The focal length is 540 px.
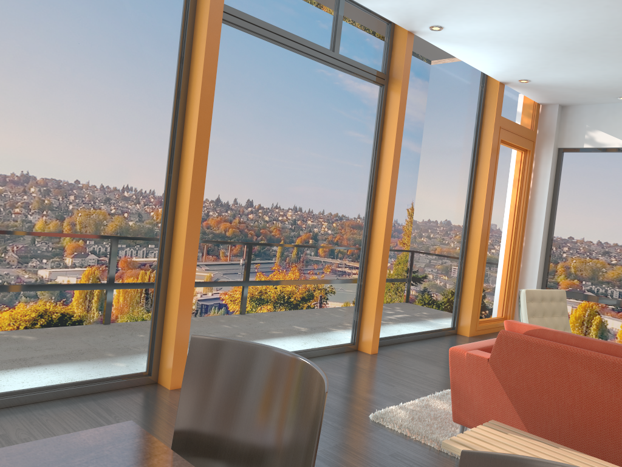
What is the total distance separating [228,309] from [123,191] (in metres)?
1.26

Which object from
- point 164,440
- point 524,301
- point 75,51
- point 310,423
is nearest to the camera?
point 310,423

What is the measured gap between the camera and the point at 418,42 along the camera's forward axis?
563 centimetres

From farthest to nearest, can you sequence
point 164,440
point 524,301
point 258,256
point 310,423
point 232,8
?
point 524,301 > point 258,256 > point 232,8 > point 164,440 > point 310,423

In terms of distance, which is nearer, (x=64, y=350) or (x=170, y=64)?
(x=64, y=350)

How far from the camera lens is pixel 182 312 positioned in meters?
3.69

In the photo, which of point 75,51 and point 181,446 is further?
point 75,51

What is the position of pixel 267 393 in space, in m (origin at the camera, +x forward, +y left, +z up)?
(1.32, 0.11, -0.40)

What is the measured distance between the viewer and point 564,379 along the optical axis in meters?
2.64

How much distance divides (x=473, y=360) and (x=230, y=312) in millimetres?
1977

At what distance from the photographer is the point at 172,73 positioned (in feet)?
12.1

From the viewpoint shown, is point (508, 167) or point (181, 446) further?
point (508, 167)

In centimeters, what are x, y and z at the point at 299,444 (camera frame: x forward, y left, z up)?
(119, 3, -48)

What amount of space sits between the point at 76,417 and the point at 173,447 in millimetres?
2050

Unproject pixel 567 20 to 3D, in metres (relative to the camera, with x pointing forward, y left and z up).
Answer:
(4.51, -2.15, 1.75)

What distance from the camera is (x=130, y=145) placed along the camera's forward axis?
351 cm

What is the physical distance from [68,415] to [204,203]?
1643mm

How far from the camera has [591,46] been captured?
505 centimetres

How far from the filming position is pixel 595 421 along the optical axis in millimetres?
2561

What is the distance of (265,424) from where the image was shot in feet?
4.27

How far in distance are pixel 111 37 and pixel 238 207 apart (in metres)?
1.48

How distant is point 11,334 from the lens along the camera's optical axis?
3115mm

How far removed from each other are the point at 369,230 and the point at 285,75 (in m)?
1.75
